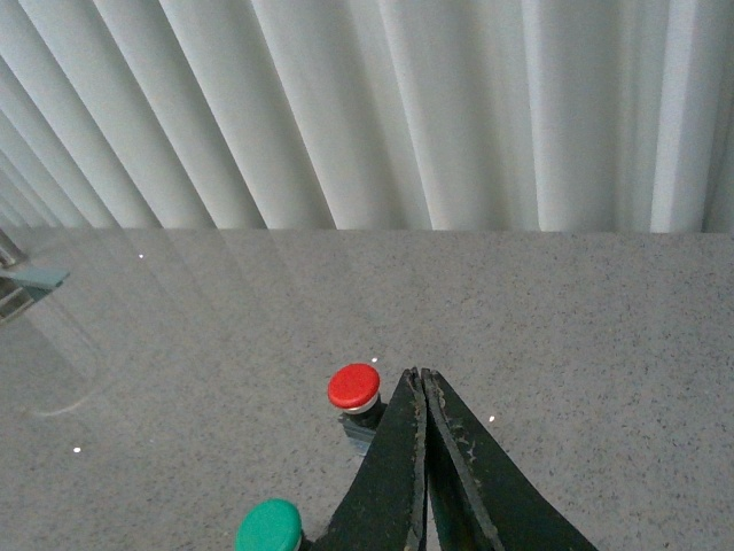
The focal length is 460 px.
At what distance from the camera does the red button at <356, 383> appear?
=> 31.6 centimetres
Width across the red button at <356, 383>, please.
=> 3.6 centimetres
